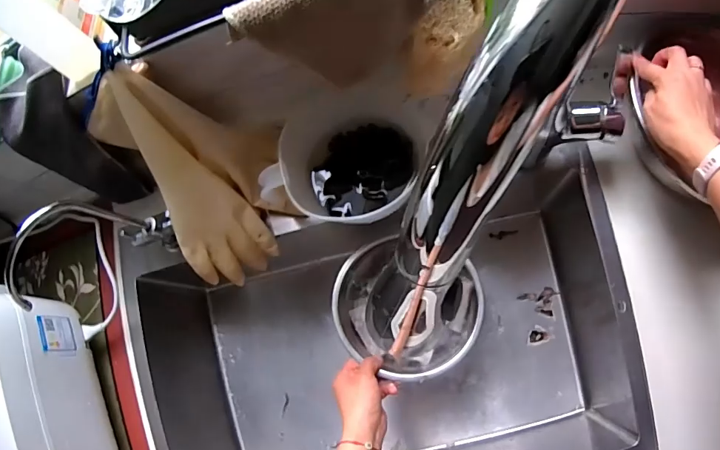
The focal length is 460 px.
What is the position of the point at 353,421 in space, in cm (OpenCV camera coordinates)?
(-1.3, 22.0, 48.4)

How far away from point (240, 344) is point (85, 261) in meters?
0.31

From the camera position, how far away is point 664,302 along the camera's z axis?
1.493 ft

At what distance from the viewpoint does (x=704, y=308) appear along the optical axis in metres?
0.44

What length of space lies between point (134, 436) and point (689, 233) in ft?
2.63

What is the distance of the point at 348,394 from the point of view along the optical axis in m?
0.51

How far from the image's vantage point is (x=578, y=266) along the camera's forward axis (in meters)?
0.69

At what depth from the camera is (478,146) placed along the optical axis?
0.13 m

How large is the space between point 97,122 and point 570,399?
76.2 centimetres

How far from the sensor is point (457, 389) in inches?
26.53

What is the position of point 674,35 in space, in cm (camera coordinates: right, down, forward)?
(37.5, -25.4, 43.5)

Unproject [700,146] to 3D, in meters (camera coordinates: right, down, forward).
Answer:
(0.290, -0.078, 0.312)

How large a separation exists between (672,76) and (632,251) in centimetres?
22.6

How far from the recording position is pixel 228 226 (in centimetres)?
52.2

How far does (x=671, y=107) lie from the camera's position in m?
0.34

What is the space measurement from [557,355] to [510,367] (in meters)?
0.08

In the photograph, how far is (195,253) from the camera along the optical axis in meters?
0.51
